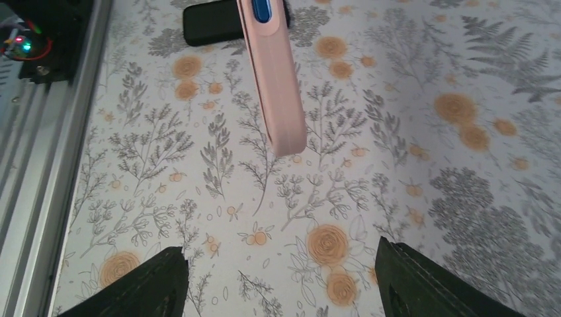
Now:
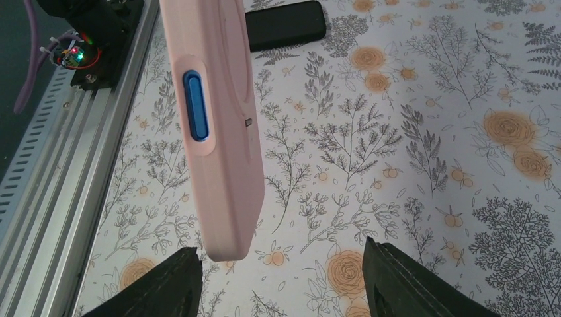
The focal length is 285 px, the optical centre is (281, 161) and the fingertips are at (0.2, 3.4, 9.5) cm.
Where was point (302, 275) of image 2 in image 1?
[284, 251]
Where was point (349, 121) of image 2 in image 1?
[318, 106]
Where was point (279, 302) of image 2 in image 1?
[265, 278]
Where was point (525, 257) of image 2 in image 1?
[472, 216]
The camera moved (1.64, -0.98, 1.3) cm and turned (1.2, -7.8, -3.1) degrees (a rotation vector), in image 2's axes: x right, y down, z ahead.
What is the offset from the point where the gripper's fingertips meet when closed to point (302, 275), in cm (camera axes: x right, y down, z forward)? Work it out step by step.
Same point in image 1: (284, 251)
Lens distortion: small
Without the rotation = (284, 251) rotated by (-1.2, 7.8, 3.1) degrees = (318, 260)
Shift in x = 318 - 302 = 16 px
Pixels from centre = 318 - 281 = 37 px
Depth = (focal length * move right - pixels from centre * move ahead) / shift = (285 * 1.64 - 37 * 1.3) / 16 = (467.4 - 48.1) / 16 = 419.3 / 16 = 26.2 cm
Right of the camera = (x - centre x) * depth / focal length = (302 - 281) * 26.2 / 285 = 1.9 cm
Down from the camera = (y - centre y) * depth / focal length = (275 - 161) * 26.2 / 285 = 10.5 cm
Offset = (right, down, depth) - fingertips = (1.9, 10.5, 26.2) - (0.2, 3.4, 9.5) = (1.7, 7.1, 16.7) cm
If I closed now, would that point be between the fingertips? no
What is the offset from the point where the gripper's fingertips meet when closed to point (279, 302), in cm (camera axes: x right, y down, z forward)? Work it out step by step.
Same point in image 1: (265, 278)
Lens distortion: small
Without the rotation = (265, 278) rotated by (-1.2, 7.8, 3.1) degrees = (297, 285)
Shift in x = 297 - 279 = 18 px
Pixels from centre = 297 - 281 = 16 px
Depth = (focal length * move right - pixels from centre * move ahead) / shift = (285 * 1.64 - 16 * 1.3) / 18 = (467.4 - 20.8) / 18 = 446.6 / 18 = 24.8 cm
Right of the camera = (x - centre x) * depth / focal length = (279 - 281) * 24.8 / 285 = -0.2 cm
Down from the camera = (y - centre y) * depth / focal length = (302 - 161) * 24.8 / 285 = 12.3 cm
Offset = (right, down, depth) - fingertips = (-0.2, 12.3, 24.8) - (0.2, 3.4, 9.5) = (-0.4, 8.9, 15.3) cm
If I closed now, would that point be between the fingertips? no
